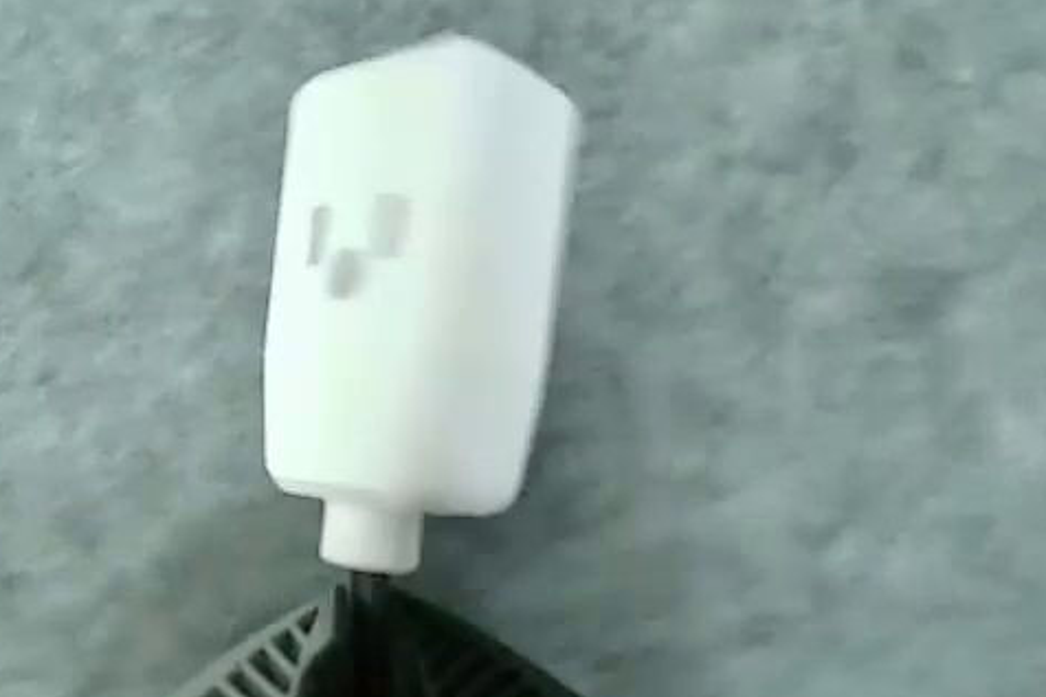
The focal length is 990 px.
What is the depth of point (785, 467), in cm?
11.5
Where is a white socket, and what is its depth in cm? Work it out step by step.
Location: (412, 284)
Edge pixels: (384, 573), (443, 38)
Size in the image = √((443 − 384)² + (573 − 38)²) = 538 px
Real size ≈ 5.7 cm
Depth = focal length × real size ÷ size in the image = 990 × 5.7 ÷ 538 = 10.5 cm
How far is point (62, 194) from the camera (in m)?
0.141
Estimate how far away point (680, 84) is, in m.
0.128
